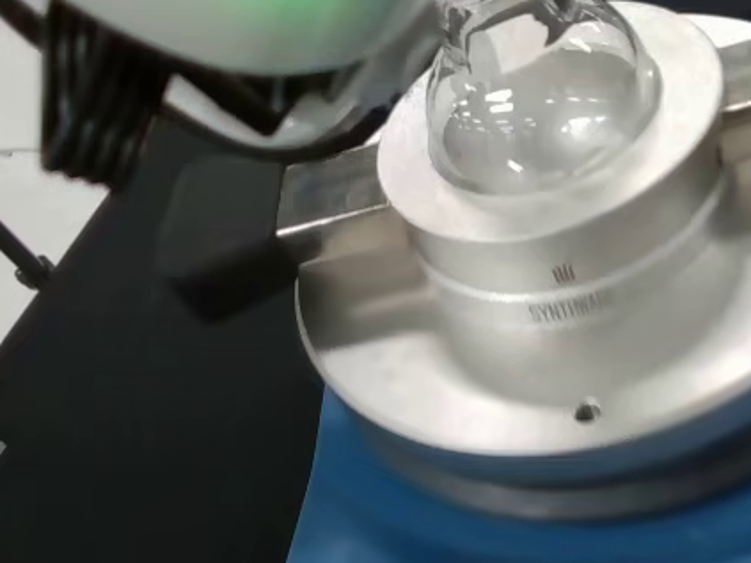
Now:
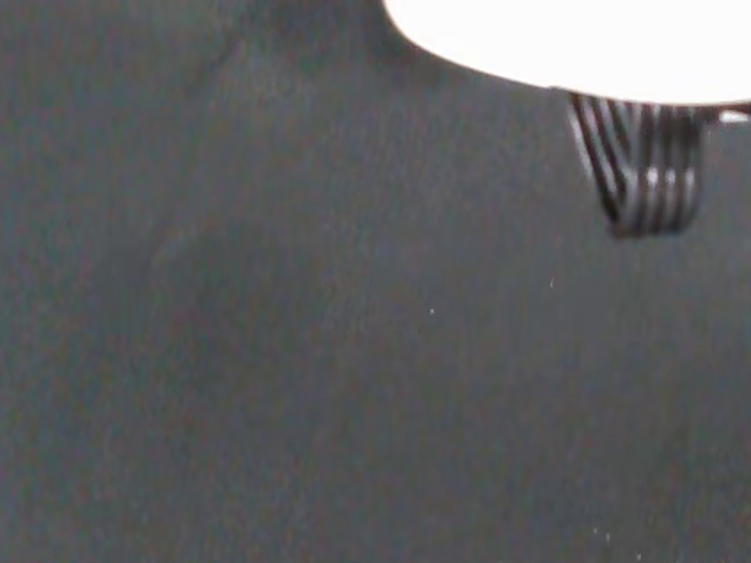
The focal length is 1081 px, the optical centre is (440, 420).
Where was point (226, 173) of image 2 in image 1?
out of view
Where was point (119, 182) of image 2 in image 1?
out of view
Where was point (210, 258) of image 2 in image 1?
out of view
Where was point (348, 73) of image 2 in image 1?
out of view
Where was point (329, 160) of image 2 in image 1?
out of view
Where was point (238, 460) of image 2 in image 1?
out of view
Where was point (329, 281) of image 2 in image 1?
out of view
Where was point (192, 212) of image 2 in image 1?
out of view
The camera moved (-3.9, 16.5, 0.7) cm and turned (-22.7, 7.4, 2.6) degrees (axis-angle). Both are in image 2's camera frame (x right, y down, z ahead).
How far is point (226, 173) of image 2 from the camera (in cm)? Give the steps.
In image 1: out of view, so can't triangulate
Depth by eye ≈ 27.5 cm
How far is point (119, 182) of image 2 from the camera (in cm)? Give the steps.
In image 1: out of view, so can't triangulate
Depth by eye ≈ 28.1 cm
